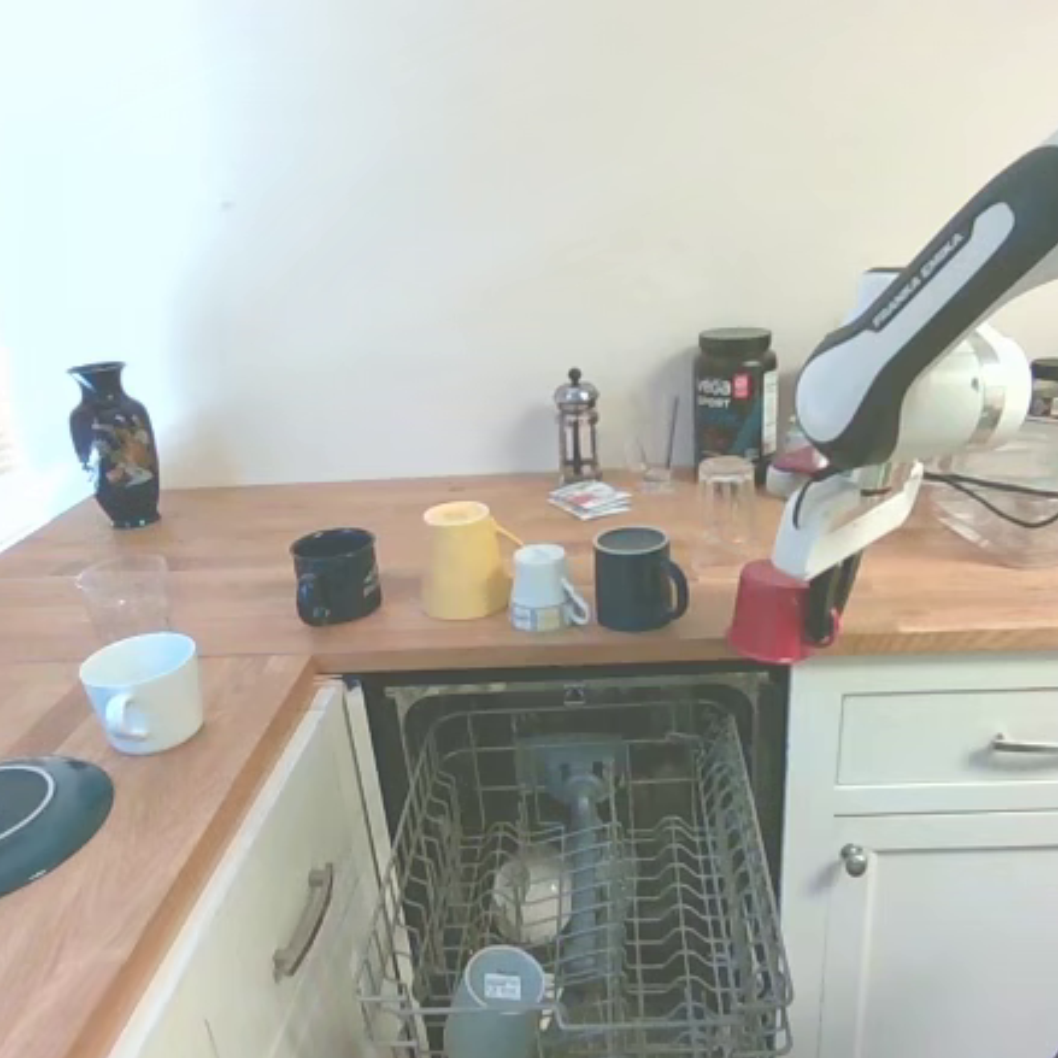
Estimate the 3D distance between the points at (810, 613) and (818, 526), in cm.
14.8
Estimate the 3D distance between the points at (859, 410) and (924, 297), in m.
0.086
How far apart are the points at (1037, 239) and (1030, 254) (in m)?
0.009
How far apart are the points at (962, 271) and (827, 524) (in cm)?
26.7
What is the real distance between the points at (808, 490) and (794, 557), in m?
0.060
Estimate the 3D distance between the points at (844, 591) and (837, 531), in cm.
10.3
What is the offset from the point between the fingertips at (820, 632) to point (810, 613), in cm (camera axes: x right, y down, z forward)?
-1.4, -2.0, -1.7
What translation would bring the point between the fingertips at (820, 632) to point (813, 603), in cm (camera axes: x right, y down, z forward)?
-1.4, -2.9, -2.5
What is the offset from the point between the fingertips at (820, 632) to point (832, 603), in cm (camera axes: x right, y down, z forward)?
0.1, -2.9, -3.6
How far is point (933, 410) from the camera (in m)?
0.683
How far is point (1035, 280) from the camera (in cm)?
57.5
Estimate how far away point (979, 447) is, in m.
0.725
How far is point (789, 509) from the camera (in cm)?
81.6
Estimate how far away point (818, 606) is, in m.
0.917
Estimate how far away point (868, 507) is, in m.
0.872
